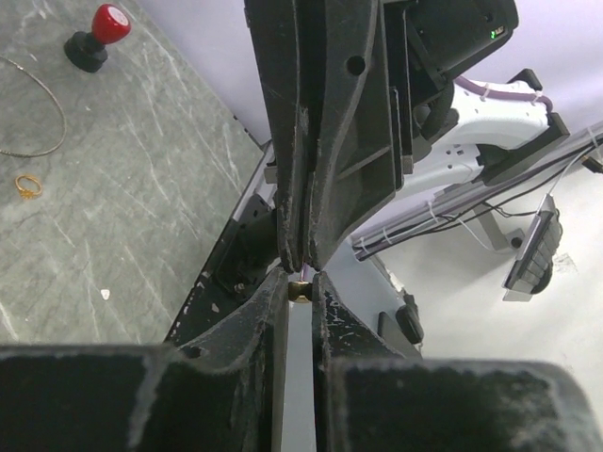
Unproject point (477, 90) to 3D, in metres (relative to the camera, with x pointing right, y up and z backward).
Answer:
(0.163, 0.125, -0.369)

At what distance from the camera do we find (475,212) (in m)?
0.78

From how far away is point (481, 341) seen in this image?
1071mm

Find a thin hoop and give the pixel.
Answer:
[53, 104]

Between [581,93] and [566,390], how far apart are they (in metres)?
0.79

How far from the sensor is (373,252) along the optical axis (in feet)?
2.81

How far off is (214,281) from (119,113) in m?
0.23

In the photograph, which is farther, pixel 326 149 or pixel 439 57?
pixel 439 57

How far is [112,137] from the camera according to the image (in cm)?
47.3

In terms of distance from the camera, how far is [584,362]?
102.2cm

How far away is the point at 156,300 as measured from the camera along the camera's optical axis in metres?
0.42

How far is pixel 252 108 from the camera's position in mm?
763

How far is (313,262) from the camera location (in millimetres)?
138

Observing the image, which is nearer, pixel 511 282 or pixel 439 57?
pixel 439 57

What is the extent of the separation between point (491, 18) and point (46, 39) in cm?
46.4

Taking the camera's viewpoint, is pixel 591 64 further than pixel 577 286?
No

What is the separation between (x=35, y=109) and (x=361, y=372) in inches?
18.77

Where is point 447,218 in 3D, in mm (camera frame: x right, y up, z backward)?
(288, 14, -789)

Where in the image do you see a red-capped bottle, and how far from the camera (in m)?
(94, 37), 0.466 m
